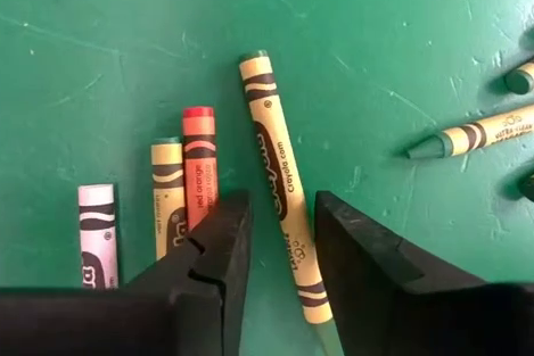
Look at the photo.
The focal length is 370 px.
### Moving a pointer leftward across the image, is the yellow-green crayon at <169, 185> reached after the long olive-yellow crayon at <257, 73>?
yes

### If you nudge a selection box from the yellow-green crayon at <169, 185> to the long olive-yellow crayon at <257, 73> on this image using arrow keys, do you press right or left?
right

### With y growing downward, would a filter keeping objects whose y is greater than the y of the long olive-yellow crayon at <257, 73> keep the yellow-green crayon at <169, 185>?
yes

